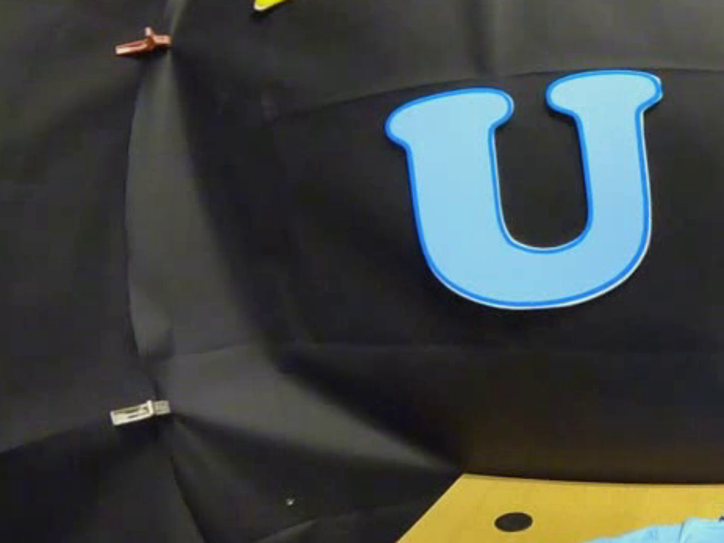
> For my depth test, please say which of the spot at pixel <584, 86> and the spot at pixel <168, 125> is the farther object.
the spot at pixel <168, 125>
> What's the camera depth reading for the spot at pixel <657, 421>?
545 mm
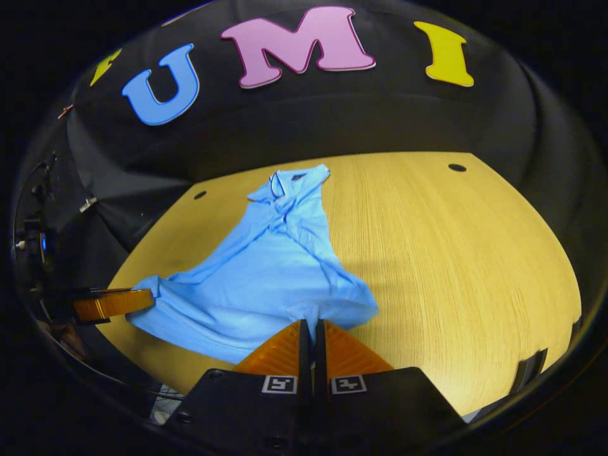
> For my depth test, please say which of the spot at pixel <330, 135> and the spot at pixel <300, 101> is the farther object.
the spot at pixel <330, 135>
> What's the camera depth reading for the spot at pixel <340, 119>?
505 mm
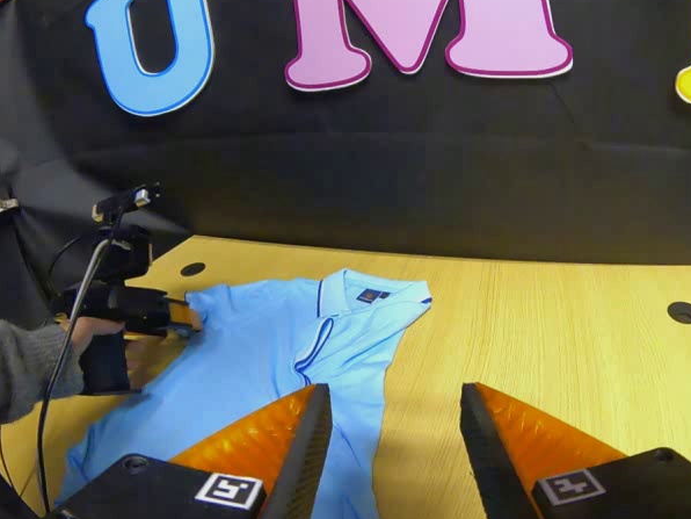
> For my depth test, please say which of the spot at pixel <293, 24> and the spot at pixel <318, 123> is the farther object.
the spot at pixel <318, 123>
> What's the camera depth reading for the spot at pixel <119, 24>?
417 mm
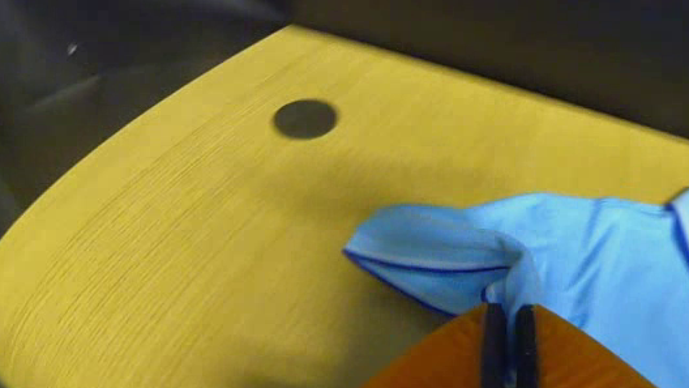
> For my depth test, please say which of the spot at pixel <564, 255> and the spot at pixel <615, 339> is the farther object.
the spot at pixel <564, 255>
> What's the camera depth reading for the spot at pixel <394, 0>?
301 mm
